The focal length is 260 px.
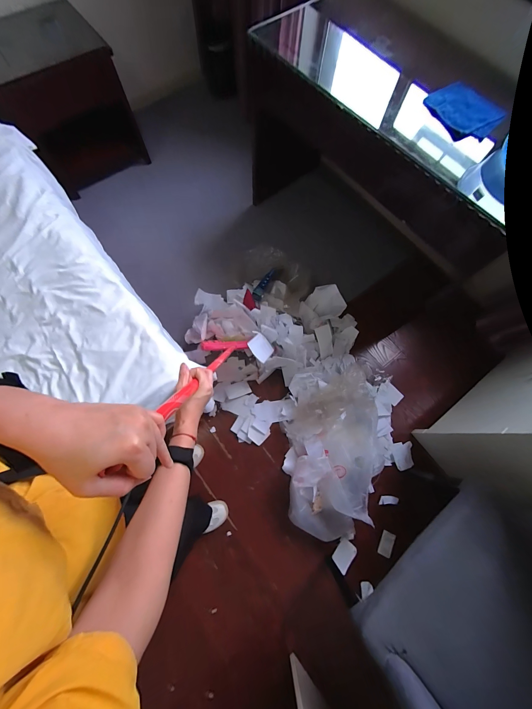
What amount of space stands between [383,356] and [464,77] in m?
1.06

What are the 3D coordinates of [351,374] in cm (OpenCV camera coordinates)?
(38.0, 9.1, 116.2)

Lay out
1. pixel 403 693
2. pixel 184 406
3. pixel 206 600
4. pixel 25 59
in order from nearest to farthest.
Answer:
pixel 184 406, pixel 403 693, pixel 206 600, pixel 25 59

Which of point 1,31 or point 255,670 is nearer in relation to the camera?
point 255,670

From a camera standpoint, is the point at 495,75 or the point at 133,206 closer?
the point at 495,75

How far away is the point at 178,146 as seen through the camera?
183.8cm

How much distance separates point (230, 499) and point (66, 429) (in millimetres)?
1107

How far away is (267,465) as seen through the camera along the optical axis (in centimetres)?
120.5

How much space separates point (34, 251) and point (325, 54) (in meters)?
2.26

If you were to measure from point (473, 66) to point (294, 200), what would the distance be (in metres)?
0.96

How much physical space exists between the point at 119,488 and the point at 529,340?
1.79m

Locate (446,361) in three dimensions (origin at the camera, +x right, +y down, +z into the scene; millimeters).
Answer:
(1089, 44, 1584)

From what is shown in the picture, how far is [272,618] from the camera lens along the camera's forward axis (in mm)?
1001

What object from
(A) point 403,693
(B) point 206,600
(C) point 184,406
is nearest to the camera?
(C) point 184,406

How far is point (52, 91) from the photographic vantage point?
125.0 centimetres

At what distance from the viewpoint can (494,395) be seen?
105.2cm

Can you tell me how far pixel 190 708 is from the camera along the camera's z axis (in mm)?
913

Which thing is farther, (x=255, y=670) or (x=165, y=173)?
(x=165, y=173)

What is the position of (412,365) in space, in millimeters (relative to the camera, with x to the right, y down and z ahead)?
(835, 60, 1488)

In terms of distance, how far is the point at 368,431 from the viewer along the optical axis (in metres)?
1.12

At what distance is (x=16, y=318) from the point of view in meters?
0.95

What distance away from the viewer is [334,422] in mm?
1192

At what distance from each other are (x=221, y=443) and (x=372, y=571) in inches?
32.74
